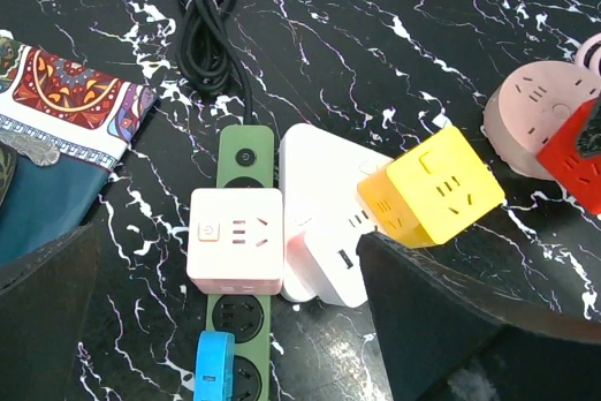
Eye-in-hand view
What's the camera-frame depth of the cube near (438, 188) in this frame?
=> Around 28.2 cm.
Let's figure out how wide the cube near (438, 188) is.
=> 7.6 cm, roughly.
